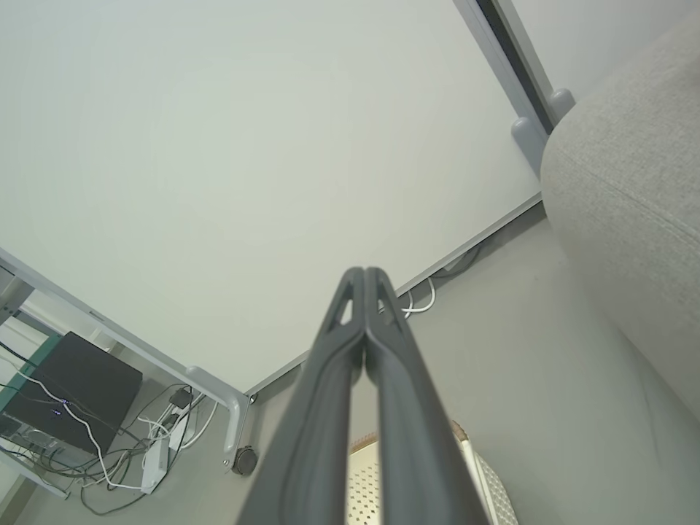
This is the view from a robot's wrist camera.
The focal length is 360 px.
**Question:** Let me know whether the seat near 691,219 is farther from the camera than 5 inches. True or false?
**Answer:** true

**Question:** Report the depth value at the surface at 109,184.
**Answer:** 68.5 centimetres

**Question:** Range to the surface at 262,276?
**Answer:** 80.8 centimetres

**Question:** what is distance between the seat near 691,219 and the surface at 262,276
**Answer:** 73.0 centimetres

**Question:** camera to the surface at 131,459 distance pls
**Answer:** 140.1 centimetres

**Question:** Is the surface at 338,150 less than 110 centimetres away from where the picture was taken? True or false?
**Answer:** true

